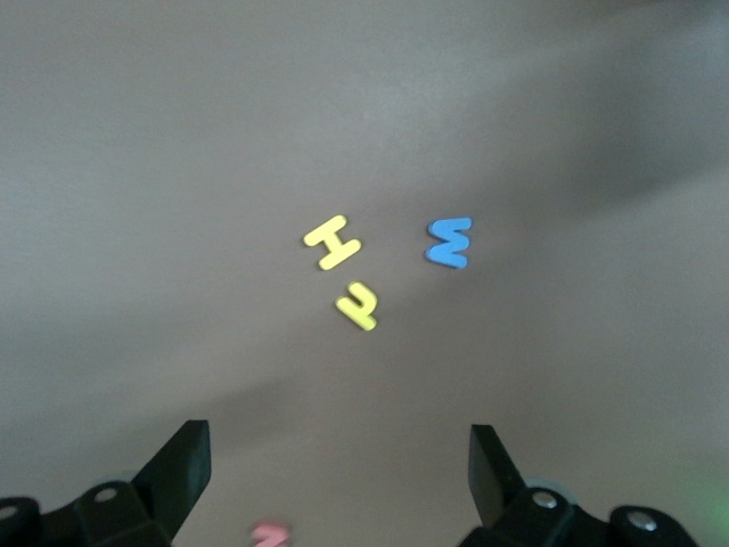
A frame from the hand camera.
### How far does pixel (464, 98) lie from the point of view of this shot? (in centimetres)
about 32.8 cm

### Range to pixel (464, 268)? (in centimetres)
about 34.9 cm

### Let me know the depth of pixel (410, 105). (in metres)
about 0.320 m

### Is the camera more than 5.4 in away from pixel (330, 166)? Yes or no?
yes

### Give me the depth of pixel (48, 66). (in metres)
about 0.265 m

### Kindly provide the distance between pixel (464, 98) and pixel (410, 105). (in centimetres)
about 4.2 cm

